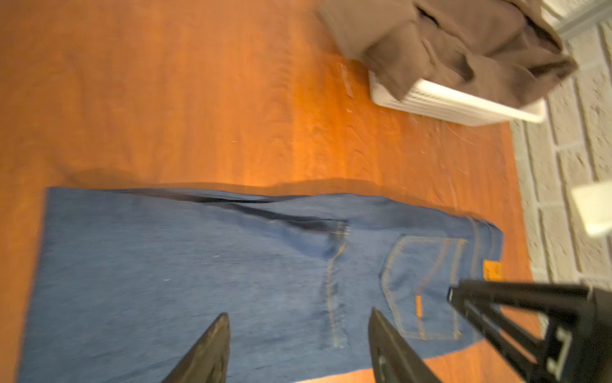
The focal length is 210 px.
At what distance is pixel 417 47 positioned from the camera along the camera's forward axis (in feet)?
0.849

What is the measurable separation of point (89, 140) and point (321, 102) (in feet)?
0.956

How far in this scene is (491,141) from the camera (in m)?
0.510

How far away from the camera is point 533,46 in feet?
1.304

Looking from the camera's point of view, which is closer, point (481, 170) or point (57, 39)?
point (57, 39)

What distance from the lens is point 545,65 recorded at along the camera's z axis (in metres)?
0.382

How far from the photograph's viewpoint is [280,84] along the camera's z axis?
1.040ft

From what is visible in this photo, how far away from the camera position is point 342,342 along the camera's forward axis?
0.287 metres

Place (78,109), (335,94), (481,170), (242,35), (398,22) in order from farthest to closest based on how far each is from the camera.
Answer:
(481,170)
(335,94)
(242,35)
(398,22)
(78,109)

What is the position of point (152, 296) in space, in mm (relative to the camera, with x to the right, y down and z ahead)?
(-156, 97, 225)

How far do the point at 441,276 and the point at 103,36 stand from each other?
570 millimetres

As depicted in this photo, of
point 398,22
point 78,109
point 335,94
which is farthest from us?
point 335,94

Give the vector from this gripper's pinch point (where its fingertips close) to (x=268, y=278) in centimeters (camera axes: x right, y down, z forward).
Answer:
(-4.0, 4.4, 17.5)

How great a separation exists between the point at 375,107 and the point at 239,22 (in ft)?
0.813

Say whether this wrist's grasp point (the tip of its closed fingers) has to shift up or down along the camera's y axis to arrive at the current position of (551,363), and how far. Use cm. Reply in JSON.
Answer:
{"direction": "down", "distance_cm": 5.1}

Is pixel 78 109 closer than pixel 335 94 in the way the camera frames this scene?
Yes

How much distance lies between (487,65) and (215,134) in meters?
0.478

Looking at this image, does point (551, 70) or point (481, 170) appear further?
point (481, 170)

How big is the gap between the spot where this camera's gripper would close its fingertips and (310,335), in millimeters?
215

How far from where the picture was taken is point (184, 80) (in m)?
0.268

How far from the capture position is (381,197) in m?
0.335

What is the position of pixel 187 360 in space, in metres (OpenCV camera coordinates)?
(-0.036, 0.048, 0.067)

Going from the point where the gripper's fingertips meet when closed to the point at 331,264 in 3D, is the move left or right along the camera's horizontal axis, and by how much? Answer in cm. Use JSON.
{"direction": "right", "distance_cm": 4.4}

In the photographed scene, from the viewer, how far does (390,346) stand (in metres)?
0.072

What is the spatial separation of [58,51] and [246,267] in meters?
0.294

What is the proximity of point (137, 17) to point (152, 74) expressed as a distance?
6.8 centimetres

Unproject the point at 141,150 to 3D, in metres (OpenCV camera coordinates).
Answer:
(-0.180, -0.049, 0.240)
